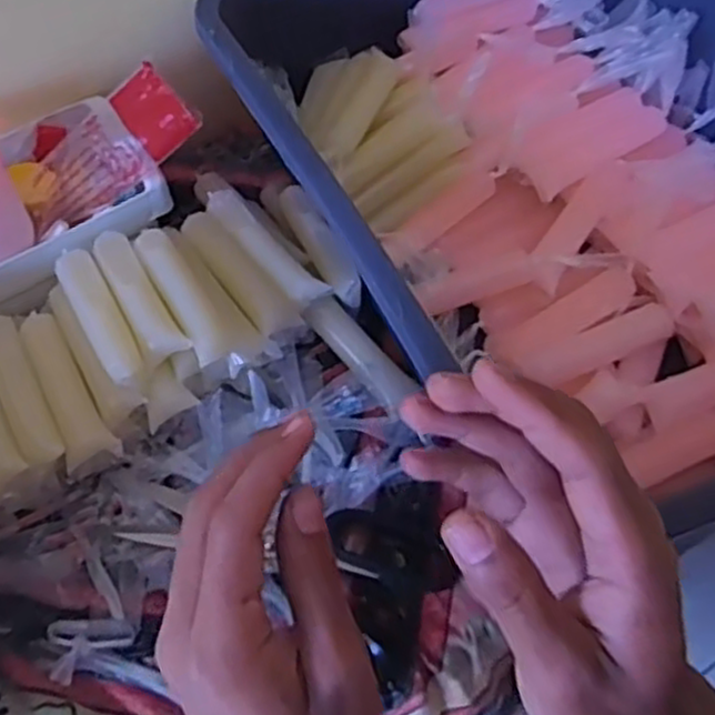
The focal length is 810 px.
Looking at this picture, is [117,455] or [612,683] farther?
[117,455]

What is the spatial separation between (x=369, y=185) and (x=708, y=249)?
0.236 m

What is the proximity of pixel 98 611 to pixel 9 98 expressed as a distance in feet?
1.167

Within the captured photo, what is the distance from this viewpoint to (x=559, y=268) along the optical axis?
1.891 feet

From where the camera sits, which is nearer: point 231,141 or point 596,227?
point 596,227

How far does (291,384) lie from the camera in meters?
0.541

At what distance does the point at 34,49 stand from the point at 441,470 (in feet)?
1.428

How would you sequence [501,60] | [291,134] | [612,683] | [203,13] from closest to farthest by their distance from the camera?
[612,683] → [291,134] → [203,13] → [501,60]

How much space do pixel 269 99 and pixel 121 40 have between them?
0.158m

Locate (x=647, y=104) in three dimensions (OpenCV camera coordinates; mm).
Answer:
(220, -193, 615)

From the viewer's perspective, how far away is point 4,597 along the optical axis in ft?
1.640

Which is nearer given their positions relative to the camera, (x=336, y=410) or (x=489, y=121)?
(x=336, y=410)

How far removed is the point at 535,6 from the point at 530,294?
0.884ft

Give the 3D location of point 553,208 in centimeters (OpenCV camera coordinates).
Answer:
(14.5, -11.2, 60.5)

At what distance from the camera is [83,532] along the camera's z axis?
51.4 centimetres

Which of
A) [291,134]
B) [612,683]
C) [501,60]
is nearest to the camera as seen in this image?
[612,683]

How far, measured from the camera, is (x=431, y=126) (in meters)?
0.606

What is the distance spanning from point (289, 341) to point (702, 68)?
1.200 feet

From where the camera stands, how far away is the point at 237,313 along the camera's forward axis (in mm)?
538

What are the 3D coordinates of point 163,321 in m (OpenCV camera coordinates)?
(-0.124, -0.024, 0.511)

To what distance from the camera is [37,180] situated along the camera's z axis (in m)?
0.560

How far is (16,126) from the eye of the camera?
571 millimetres

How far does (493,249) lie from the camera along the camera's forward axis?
0.608 meters
